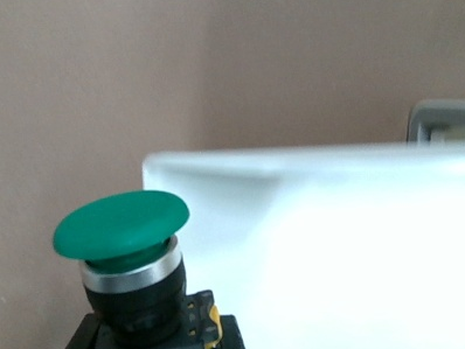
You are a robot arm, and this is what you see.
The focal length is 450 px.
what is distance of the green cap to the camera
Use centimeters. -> 11.9 cm.
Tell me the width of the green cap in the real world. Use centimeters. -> 3.7 cm.
